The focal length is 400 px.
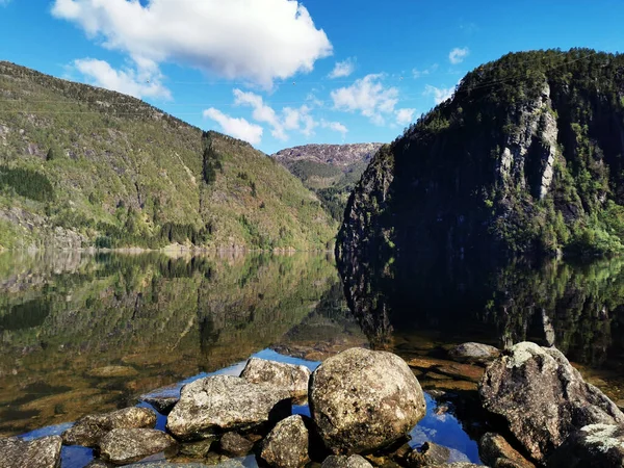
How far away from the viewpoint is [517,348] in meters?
15.6

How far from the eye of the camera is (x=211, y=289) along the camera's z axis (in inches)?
2224

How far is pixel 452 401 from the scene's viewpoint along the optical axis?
16547 mm

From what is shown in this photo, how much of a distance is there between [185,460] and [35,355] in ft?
53.1

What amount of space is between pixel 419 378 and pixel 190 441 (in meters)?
10.9

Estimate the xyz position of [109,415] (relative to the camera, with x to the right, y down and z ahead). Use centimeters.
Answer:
(-707, 634, 1415)

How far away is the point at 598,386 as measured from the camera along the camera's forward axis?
17.7 m

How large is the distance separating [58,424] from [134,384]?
4543 mm

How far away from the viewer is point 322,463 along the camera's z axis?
11.8 m

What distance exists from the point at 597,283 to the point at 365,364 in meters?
61.1

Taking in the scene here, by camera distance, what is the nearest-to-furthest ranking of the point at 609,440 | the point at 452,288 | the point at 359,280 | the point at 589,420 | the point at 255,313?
the point at 609,440
the point at 589,420
the point at 255,313
the point at 452,288
the point at 359,280

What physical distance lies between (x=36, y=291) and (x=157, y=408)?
1642 inches

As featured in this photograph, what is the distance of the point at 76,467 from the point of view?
11680 mm

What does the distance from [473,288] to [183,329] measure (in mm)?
43535

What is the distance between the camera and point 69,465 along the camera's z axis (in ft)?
38.6

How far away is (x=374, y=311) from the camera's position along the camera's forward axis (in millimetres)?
40469

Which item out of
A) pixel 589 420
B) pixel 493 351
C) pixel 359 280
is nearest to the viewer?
pixel 589 420

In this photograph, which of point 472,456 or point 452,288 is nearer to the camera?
point 472,456

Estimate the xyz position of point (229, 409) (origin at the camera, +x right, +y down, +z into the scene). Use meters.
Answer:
(-2.89, 6.13, 14.15)

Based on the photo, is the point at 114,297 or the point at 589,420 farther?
the point at 114,297

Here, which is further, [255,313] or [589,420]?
[255,313]

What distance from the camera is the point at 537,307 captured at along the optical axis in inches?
1559

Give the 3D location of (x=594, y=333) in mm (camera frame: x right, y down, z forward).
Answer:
(19786, 6960, 28359)
